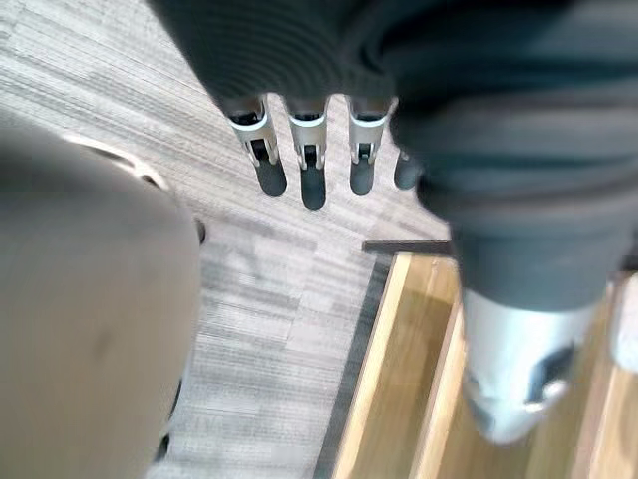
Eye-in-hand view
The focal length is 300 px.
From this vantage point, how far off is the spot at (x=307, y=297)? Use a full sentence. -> The z-distance from the camera to the spot at (x=307, y=297) is 57.6 cm.
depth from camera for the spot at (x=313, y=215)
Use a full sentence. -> In this image, the depth of the spot at (x=313, y=215) is roughly 57.7 cm.
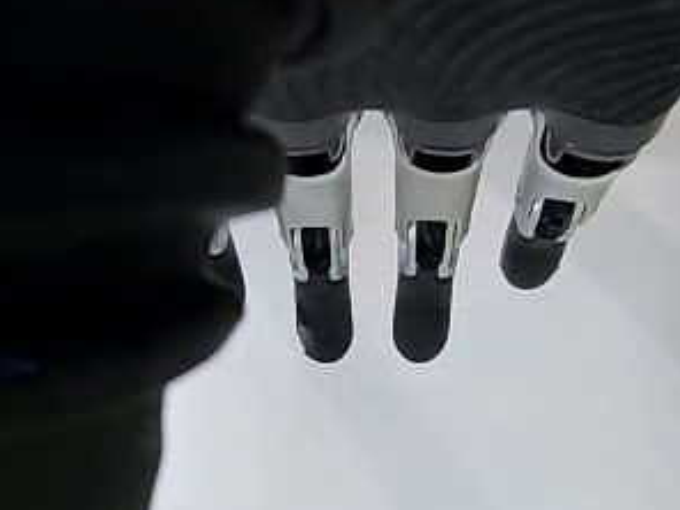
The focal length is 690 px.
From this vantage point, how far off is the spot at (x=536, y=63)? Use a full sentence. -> The z-distance from the camera to the spot at (x=536, y=63) is 7.1 cm.
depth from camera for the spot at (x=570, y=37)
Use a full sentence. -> In this image, the depth of the spot at (x=570, y=37) is roughly 6.8 cm.
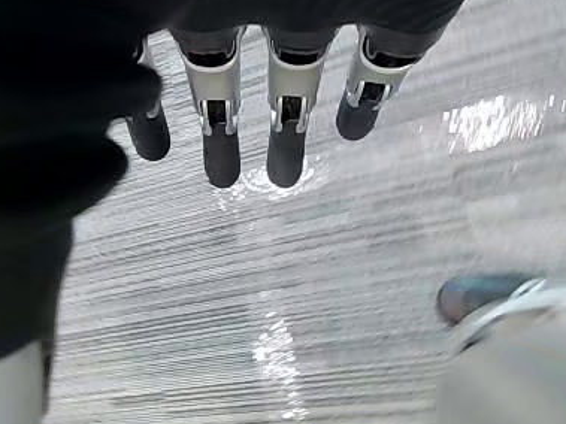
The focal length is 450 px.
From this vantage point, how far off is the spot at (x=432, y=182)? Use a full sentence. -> The z-distance from the camera to the spot at (x=432, y=182) is 53.2 cm.
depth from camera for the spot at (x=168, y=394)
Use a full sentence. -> In this image, the depth of the spot at (x=168, y=394) is roughly 64.7 cm.
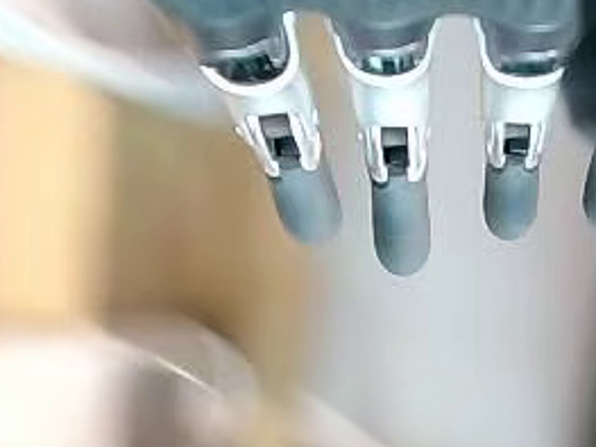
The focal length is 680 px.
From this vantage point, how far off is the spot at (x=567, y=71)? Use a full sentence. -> The z-distance from the camera to the spot at (x=567, y=71) is 6.1 cm.
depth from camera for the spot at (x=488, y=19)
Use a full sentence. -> In this image, the depth of the spot at (x=488, y=19) is roughly 8.3 cm.
